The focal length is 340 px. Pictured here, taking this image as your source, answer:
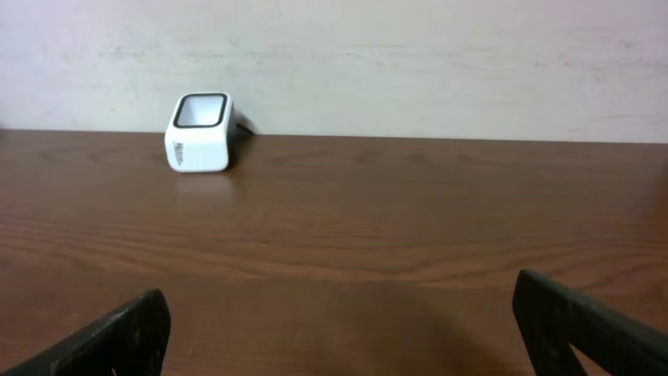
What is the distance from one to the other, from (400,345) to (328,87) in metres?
0.423

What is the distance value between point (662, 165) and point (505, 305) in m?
0.430

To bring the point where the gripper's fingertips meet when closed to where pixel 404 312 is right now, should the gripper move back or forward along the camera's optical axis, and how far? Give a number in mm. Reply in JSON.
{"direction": "forward", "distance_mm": 193}

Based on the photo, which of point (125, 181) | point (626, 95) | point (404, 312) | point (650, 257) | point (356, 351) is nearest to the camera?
point (356, 351)

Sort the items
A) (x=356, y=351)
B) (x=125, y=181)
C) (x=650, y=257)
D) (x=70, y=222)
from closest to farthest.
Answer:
1. (x=356, y=351)
2. (x=650, y=257)
3. (x=70, y=222)
4. (x=125, y=181)

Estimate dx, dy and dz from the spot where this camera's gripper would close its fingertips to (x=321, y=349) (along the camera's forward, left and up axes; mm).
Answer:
(166, 7, -91)

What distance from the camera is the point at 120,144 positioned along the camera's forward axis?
587mm

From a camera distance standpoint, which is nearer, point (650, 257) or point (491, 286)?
point (491, 286)

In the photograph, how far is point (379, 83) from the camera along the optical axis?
55.4 centimetres

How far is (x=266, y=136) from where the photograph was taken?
0.613 m

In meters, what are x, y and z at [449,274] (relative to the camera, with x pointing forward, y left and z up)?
(0.325, -0.114, -0.084)

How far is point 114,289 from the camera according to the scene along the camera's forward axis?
313 millimetres

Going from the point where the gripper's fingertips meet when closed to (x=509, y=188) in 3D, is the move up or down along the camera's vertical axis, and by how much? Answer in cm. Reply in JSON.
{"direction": "up", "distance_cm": 3.2}

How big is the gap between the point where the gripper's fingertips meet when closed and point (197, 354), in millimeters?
214

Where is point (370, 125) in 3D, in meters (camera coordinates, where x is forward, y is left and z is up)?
(0.593, -0.068, 0.106)

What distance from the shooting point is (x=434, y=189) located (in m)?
0.455

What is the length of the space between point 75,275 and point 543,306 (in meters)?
0.395

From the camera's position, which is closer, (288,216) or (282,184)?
(288,216)

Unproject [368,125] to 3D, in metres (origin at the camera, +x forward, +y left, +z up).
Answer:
(0.593, -0.066, 0.106)

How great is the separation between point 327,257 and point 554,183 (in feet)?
1.129

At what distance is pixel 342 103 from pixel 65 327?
46.2 centimetres

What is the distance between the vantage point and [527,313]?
8.8 cm

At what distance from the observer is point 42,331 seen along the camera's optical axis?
10.86 inches

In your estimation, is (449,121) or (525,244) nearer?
(525,244)

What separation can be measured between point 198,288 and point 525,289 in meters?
0.292

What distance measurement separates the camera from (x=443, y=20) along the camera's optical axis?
0.498 m

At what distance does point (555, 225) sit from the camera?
1.274 feet
